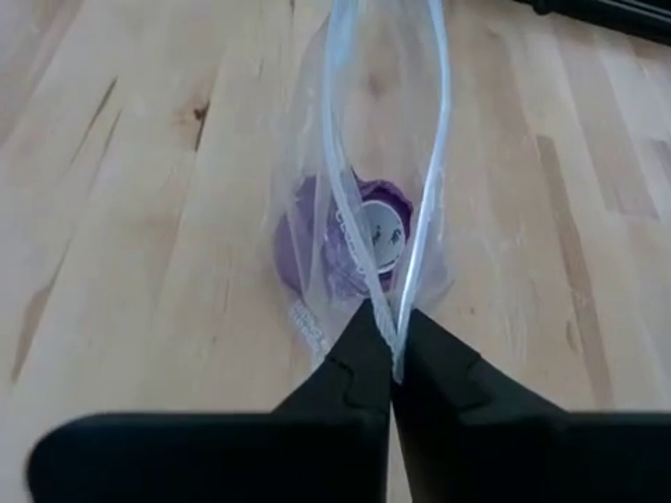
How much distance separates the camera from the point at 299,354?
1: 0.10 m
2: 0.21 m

2

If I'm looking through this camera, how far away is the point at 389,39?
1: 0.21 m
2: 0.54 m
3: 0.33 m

3

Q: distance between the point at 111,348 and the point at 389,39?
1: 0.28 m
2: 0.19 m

1

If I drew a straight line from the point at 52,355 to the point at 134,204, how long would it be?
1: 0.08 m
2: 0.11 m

1

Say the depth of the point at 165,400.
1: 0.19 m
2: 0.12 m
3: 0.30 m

1

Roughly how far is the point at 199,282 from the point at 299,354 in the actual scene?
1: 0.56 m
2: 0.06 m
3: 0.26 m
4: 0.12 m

2

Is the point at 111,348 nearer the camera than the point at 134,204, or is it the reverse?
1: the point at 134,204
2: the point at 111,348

2

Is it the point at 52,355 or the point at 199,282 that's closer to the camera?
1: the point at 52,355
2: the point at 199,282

1

